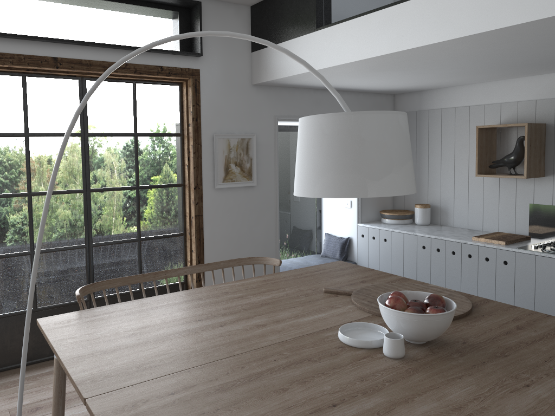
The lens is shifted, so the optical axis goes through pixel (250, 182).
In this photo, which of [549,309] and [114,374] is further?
[549,309]

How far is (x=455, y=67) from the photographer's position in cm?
362

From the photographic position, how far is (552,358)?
182 cm

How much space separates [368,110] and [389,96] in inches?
14.6

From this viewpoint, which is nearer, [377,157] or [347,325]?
[377,157]

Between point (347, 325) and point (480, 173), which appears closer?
point (347, 325)

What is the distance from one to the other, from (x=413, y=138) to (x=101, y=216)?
3.33 m

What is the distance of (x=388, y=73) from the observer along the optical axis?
382cm

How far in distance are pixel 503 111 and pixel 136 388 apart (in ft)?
13.2

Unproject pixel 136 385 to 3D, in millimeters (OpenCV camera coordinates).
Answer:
(-393, 710, 1673)

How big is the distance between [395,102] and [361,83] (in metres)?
1.14

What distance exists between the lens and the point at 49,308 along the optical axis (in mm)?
3606

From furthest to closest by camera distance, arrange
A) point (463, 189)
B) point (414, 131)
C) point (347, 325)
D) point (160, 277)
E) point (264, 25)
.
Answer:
point (414, 131)
point (463, 189)
point (264, 25)
point (160, 277)
point (347, 325)

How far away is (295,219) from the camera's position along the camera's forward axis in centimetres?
544

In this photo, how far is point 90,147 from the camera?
12.2 feet

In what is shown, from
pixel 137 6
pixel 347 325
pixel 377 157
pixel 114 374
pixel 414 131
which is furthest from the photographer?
pixel 414 131

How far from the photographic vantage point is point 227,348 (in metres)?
1.98

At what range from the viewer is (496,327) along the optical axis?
7.02ft

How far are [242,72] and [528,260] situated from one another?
2775 millimetres

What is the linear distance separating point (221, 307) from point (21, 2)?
2.59 m

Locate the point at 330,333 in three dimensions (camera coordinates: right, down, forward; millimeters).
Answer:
(359, 665, 2109)

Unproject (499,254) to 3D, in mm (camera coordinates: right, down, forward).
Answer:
(2006, 578, 3845)

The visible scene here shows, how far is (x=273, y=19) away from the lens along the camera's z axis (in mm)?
4007
